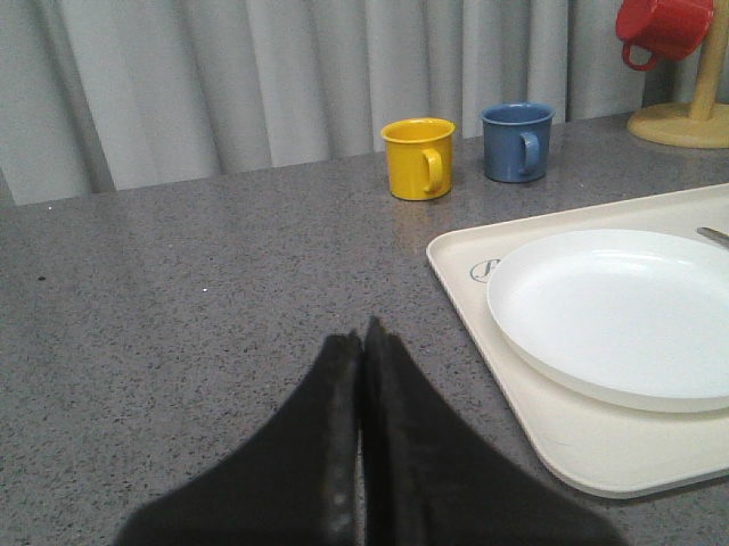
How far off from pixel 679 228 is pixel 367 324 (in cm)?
28.8

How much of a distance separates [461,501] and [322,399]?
0.033 meters

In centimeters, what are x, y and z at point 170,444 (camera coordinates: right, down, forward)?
(-11.3, 11.4, 32.5)

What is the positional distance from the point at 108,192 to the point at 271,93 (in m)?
0.248

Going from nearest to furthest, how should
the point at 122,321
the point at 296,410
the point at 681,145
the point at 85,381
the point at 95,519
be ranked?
the point at 296,410
the point at 95,519
the point at 85,381
the point at 122,321
the point at 681,145

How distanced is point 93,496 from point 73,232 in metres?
0.392

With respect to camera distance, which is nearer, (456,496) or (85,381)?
(456,496)

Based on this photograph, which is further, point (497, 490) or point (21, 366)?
point (21, 366)

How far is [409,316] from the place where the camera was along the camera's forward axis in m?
0.411

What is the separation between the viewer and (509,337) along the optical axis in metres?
0.348

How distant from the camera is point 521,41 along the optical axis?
0.740m

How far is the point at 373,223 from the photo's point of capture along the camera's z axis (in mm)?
557

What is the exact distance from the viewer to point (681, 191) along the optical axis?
518mm

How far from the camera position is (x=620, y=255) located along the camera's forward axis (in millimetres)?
440

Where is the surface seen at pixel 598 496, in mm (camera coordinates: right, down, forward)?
(110, 118, 267)

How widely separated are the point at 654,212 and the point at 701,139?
0.645 ft

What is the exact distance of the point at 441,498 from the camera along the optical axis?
0.064 m

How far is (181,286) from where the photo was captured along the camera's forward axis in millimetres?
487

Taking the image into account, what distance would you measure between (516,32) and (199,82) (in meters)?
0.409

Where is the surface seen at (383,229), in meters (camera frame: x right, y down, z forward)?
(0.017, -0.018, 0.545)

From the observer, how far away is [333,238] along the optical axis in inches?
21.19

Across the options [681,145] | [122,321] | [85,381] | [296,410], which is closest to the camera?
[296,410]

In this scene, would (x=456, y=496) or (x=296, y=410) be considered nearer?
(x=456, y=496)
